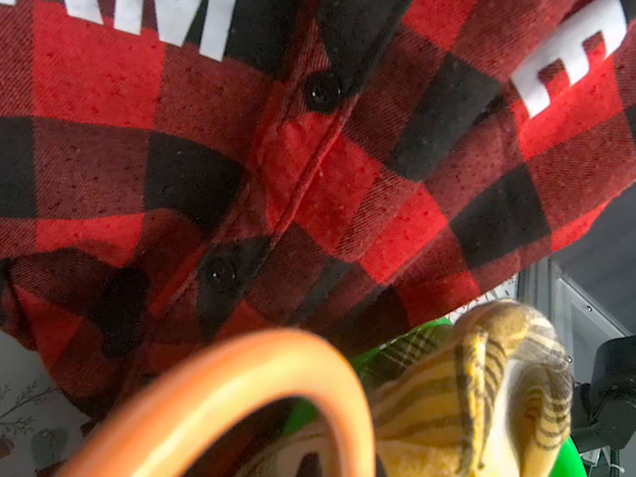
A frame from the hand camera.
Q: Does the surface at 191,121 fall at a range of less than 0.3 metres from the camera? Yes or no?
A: yes
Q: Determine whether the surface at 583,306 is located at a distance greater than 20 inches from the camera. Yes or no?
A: yes
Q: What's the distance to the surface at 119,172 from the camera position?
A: 18.1 centimetres, roughly.
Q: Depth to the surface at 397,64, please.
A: Roughly 13.5 centimetres.
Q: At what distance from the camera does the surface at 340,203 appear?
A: Roughly 15.8 centimetres.
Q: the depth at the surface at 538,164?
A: Somewhere near 17.6 centimetres.
